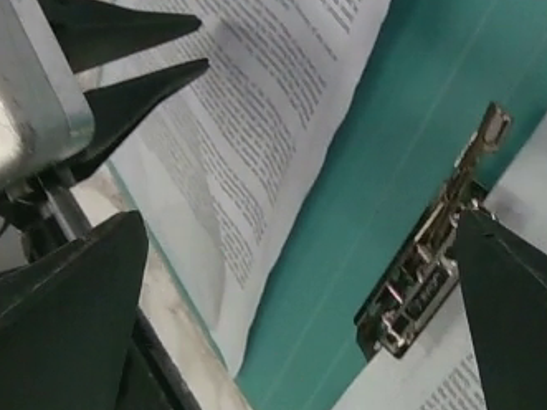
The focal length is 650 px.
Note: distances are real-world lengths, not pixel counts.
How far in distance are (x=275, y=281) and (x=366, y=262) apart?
0.067 m

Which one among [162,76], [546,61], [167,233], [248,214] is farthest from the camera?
[167,233]

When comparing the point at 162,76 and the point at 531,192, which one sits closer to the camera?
the point at 531,192

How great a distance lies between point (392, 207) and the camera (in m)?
0.241

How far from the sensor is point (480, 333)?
12.7cm

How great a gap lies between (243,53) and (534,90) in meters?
0.149

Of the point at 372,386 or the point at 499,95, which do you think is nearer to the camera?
the point at 499,95

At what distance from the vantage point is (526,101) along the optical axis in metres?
0.186

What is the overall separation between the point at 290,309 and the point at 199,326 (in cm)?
9.7

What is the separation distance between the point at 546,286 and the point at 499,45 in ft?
0.384

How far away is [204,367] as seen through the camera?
0.393m

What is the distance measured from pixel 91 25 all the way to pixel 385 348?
0.159 meters

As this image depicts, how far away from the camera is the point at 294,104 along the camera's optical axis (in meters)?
0.272

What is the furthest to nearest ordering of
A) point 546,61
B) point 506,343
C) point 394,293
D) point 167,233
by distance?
point 167,233 → point 394,293 → point 546,61 → point 506,343

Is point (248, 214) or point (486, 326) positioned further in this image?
point (248, 214)

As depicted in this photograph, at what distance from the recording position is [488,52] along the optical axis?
193 millimetres

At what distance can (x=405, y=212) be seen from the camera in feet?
0.772

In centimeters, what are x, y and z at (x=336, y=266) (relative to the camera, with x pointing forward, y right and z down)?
(27.5, 2.7, 2.6)

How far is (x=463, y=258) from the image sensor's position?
0.460ft

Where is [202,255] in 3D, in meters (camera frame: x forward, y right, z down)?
(0.366, -0.038, 0.027)

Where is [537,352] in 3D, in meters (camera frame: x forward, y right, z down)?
(0.091, 0.038, 0.021)

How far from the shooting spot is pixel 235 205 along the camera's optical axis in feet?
1.078

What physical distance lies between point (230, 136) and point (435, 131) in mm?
126
